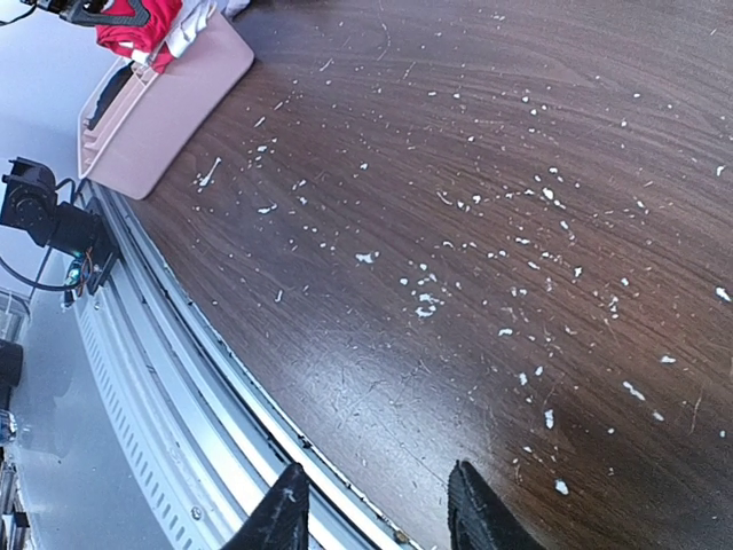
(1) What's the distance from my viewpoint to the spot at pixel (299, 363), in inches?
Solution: Around 8.8 inches
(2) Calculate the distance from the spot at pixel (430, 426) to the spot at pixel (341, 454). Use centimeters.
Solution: Around 5.2 centimeters
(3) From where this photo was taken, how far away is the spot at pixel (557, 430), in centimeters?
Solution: Around 15.1 centimeters
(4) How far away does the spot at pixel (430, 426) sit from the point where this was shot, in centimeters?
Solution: Around 17.8 centimeters
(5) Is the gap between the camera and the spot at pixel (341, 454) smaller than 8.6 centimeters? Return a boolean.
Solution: False
